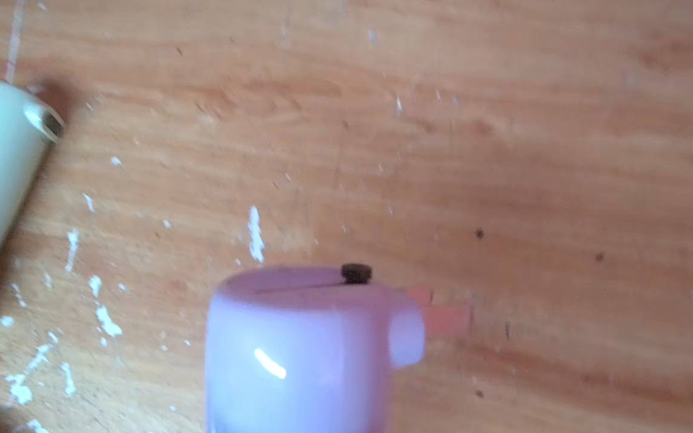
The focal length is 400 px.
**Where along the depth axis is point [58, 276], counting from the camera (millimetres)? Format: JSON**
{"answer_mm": 205}

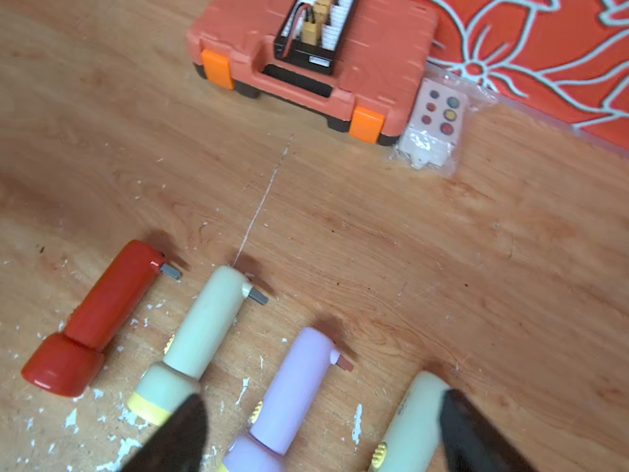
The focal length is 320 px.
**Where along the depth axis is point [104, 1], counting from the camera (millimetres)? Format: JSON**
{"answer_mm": 453}

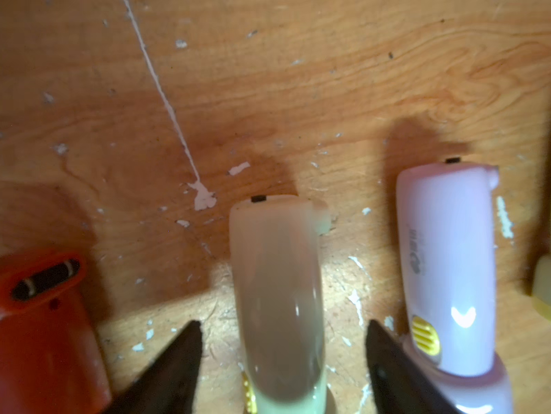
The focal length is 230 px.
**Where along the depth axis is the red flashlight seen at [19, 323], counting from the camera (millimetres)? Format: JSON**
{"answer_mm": 76}

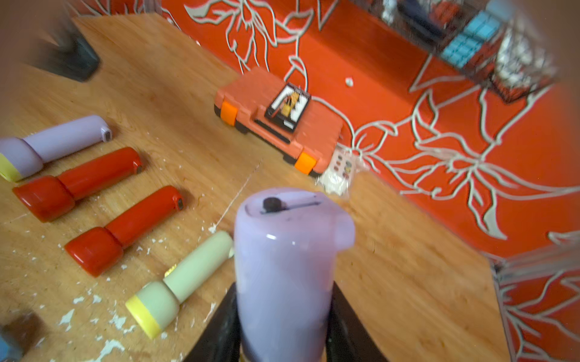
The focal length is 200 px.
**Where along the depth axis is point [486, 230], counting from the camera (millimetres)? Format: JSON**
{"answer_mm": 517}

